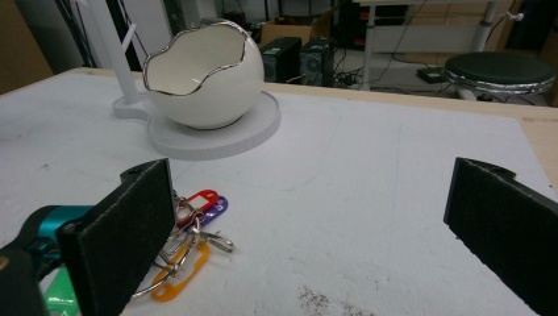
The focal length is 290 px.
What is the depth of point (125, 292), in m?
0.065
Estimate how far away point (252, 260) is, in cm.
20.3
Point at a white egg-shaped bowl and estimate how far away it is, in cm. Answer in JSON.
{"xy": [224, 55], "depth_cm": 35.5}
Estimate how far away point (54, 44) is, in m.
1.906
